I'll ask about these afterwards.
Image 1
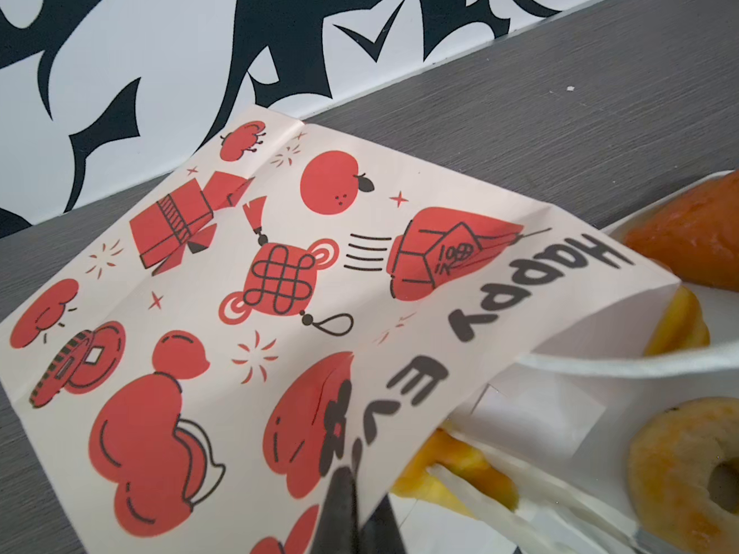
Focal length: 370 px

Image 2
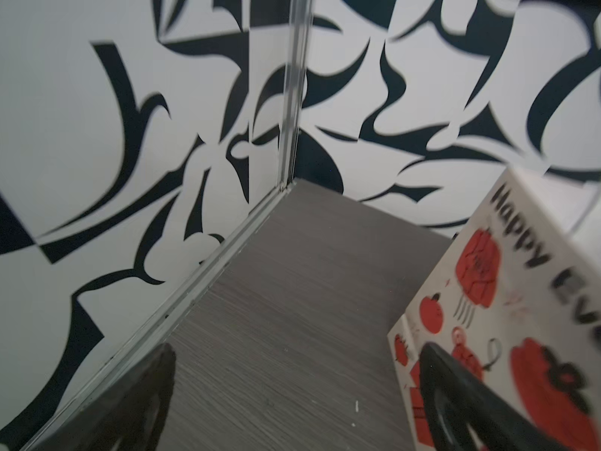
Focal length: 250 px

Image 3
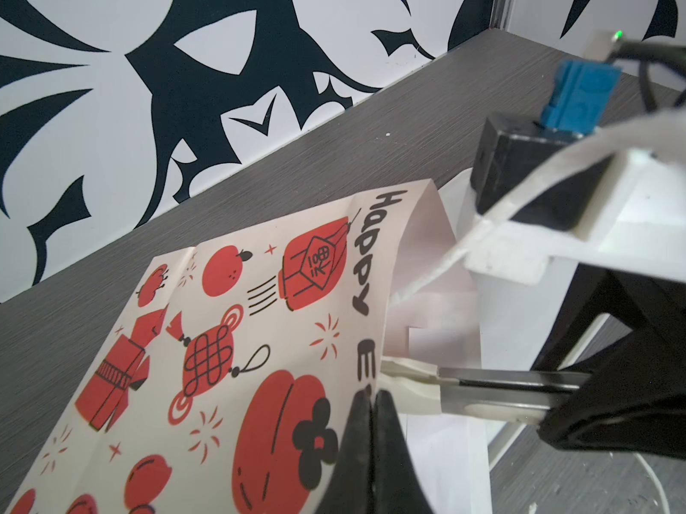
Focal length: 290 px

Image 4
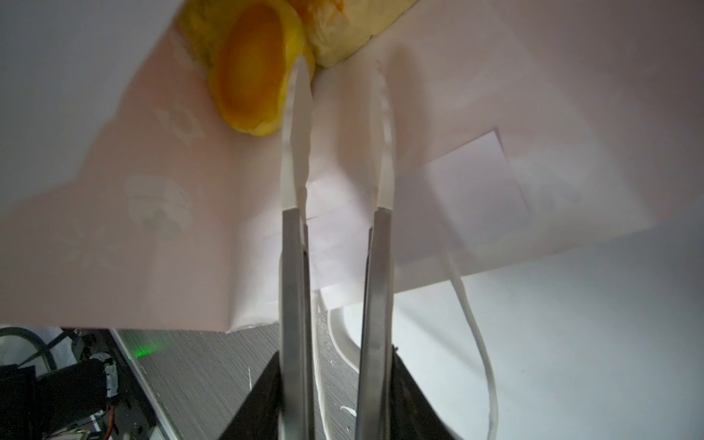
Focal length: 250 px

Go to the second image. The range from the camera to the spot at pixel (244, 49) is 14.4 inches.
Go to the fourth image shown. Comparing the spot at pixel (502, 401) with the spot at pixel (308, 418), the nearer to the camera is the spot at pixel (308, 418).
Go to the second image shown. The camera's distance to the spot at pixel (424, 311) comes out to 11.5 inches.
